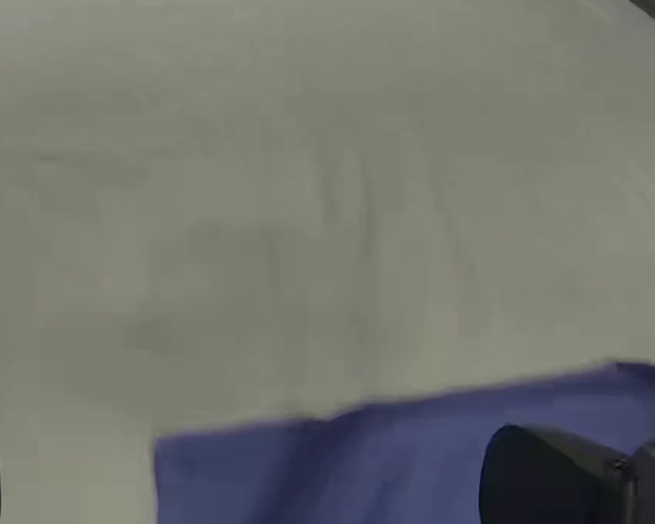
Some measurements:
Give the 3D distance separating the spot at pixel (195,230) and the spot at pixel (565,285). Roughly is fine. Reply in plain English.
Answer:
Estimated: 10 inches.
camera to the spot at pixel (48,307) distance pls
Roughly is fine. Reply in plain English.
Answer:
Around 9 inches.
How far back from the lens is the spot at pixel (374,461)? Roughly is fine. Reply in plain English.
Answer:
Approximately 8 inches.
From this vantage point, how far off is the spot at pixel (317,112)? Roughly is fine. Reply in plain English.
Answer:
14 inches.
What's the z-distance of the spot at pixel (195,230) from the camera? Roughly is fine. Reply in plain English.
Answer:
Roughly 10 inches from the viewpoint.
